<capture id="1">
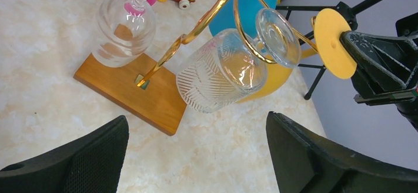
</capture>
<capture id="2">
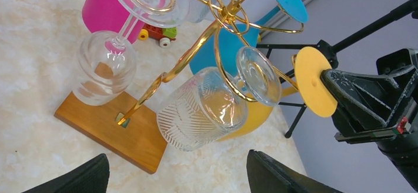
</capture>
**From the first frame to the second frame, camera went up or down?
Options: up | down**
up

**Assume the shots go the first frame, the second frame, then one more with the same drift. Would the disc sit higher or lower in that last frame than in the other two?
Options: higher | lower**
lower

